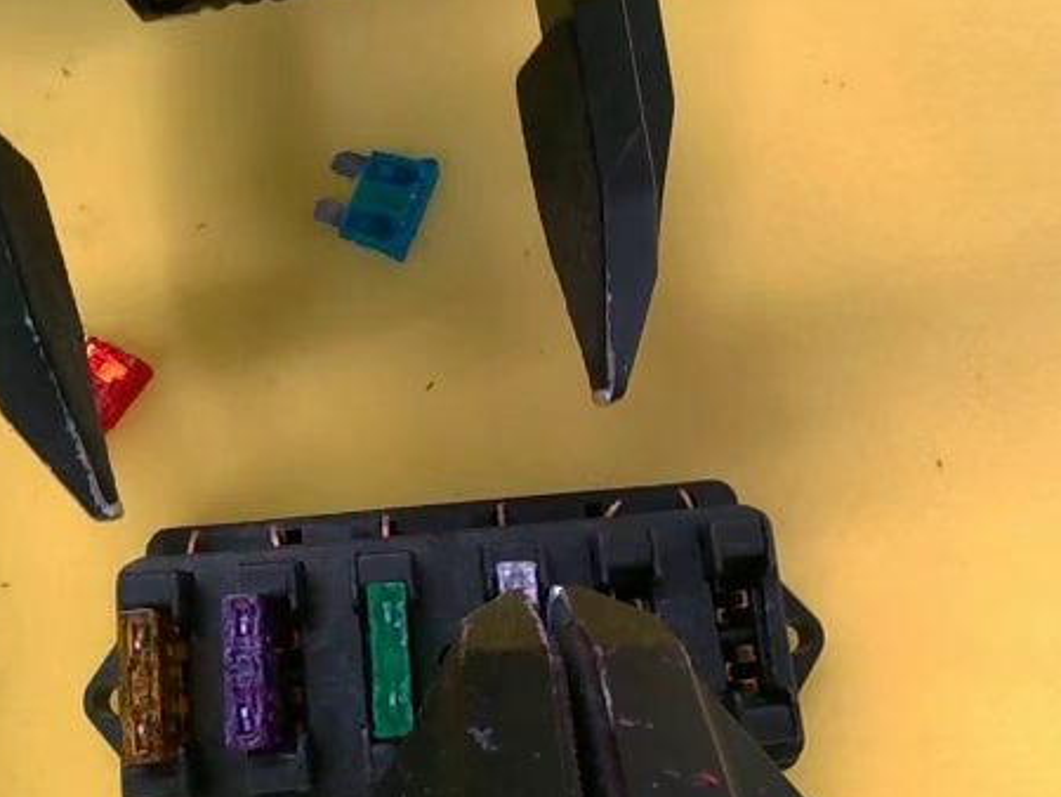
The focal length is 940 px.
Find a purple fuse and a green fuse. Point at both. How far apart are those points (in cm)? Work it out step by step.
Purple fuse: at (253, 661), depth ≈ 11.6 cm
Green fuse: at (383, 595), depth ≈ 11.8 cm
Offset across the image ≈ 1.8 cm
Depth offset = 11.8 - 11.6 = 0.2 cm
Straight-line distance = sqrt(offset across the image^2 + depth offset^2) = sqrt(1.8^2 + 0.2^2) = 1.8 cm
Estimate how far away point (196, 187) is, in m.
0.168
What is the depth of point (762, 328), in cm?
16.6
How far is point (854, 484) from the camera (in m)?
0.160
